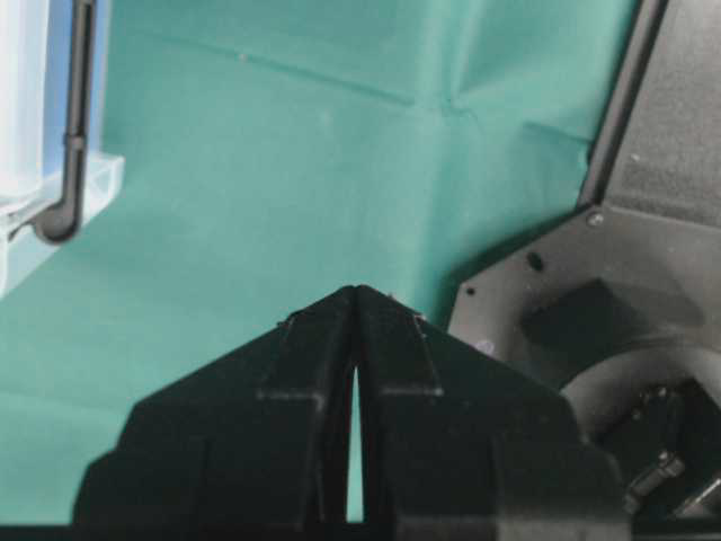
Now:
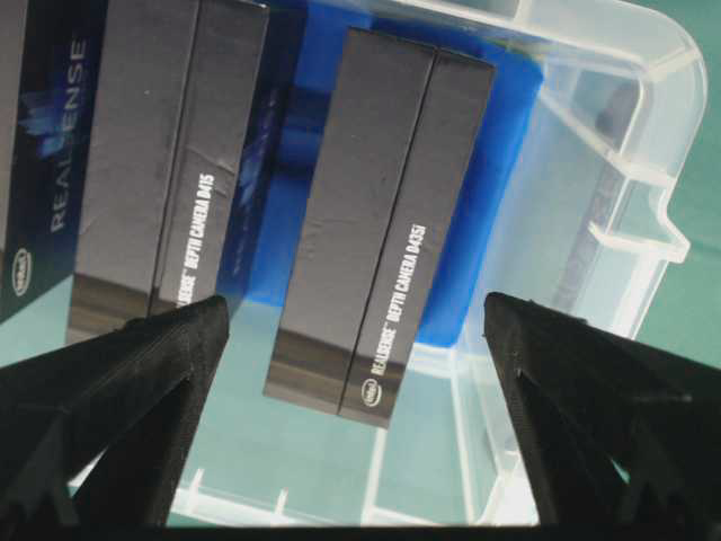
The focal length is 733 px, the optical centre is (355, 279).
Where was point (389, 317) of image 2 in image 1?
out of view
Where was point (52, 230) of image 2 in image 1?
out of view
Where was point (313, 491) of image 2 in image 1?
out of view
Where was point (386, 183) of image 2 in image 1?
out of view
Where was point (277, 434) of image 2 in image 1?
out of view
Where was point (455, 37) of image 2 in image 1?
out of view
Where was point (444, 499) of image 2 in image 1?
out of view
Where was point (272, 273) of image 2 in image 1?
out of view
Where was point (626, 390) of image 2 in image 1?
on the gripper
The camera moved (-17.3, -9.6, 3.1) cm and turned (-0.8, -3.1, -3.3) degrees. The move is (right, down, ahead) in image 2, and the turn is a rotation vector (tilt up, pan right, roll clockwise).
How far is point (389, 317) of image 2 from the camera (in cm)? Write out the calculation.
Match in image 1: out of view, so can't triangulate
Depth: about 27.3 cm
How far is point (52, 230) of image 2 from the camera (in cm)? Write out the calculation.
Match in image 1: out of view, so can't triangulate
Depth: about 32.0 cm
